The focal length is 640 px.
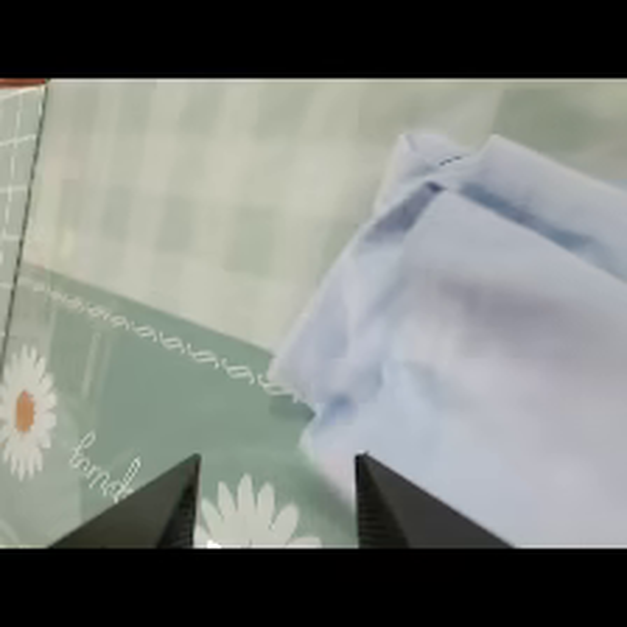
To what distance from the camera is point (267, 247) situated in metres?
0.371

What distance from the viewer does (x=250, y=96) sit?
0.387 meters

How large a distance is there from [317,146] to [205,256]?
10.8 cm

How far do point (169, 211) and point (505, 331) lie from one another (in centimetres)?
26.5

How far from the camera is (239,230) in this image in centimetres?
39.0

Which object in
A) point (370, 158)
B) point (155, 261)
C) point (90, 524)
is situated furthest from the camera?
point (155, 261)

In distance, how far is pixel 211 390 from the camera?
404mm

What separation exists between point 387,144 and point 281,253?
85mm

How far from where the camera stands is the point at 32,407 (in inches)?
23.30

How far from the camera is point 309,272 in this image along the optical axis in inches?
13.62

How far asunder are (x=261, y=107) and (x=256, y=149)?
2.5cm

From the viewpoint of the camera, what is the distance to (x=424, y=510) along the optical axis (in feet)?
0.498

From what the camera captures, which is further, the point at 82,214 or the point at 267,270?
the point at 82,214

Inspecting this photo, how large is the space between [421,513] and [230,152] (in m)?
0.303

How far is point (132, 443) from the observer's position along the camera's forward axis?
466 millimetres

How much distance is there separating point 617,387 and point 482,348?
0.054 meters

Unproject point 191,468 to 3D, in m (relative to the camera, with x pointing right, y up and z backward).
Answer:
(-0.023, -0.034, -0.181)

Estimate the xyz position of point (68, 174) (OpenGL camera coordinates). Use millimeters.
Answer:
(-178, 153, -563)

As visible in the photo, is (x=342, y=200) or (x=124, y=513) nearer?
(x=124, y=513)

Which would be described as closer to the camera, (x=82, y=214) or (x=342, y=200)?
(x=342, y=200)

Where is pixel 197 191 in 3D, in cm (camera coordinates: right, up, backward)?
(-4.9, 10.4, -42.4)

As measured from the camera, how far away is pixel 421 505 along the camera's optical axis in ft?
0.508

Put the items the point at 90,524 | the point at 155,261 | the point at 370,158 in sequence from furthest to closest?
1. the point at 155,261
2. the point at 370,158
3. the point at 90,524
